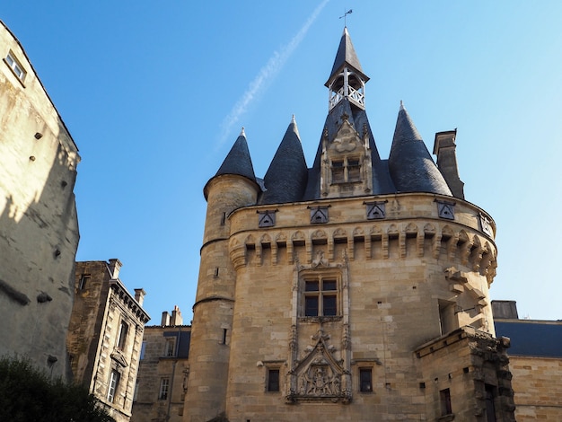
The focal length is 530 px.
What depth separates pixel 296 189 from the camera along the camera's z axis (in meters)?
19.8

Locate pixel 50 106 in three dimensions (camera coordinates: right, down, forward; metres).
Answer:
(-6.63, -3.01, 15.28)

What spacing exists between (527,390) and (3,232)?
805 inches

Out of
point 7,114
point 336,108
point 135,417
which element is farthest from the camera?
point 135,417

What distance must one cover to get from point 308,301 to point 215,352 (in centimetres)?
322

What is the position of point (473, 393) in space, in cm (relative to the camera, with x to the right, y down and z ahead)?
(444, 421, 1223)

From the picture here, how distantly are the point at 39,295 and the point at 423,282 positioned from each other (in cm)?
1065

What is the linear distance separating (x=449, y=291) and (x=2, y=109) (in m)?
13.0

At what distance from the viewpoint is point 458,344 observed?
13.1 m

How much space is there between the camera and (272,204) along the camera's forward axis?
57.9ft

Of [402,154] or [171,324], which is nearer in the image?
[402,154]

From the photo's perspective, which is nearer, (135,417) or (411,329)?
(411,329)

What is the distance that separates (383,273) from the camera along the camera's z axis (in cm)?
1597

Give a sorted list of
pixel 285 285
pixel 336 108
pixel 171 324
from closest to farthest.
pixel 285 285 < pixel 336 108 < pixel 171 324

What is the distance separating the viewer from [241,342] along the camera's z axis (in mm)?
15750

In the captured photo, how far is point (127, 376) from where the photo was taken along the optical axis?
25141mm

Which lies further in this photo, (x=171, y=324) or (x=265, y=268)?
(x=171, y=324)

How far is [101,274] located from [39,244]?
9.21 meters

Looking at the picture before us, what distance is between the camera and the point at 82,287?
23156mm

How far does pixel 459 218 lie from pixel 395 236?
2.09 meters

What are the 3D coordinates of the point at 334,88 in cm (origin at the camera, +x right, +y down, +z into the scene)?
(265, -608, 2631)

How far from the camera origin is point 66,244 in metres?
15.7

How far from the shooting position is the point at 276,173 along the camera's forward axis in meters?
20.3
